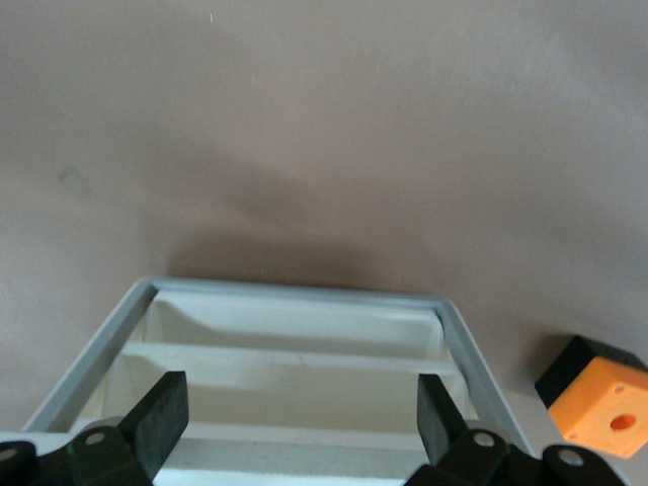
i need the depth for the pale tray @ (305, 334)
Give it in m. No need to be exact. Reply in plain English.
In this image, the depth of the pale tray @ (305, 334) is roughly 0.36 meters.
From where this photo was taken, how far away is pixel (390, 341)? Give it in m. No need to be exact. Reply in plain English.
Seen from the camera, pixel (390, 341) lies at a depth of 0.36 meters.
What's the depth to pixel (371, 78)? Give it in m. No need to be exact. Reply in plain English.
Pixel (371, 78) sits 0.28 meters from the camera.
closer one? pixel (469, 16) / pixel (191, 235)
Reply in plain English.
Depth-wise, of pixel (469, 16) and pixel (191, 235), the nearer is pixel (469, 16).
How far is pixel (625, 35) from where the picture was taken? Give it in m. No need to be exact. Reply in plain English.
From the lens, pixel (625, 35) is about 0.27 meters away.
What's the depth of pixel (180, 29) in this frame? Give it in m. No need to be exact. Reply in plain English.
Along the camera's viewing axis, pixel (180, 29) is 0.27 meters out.
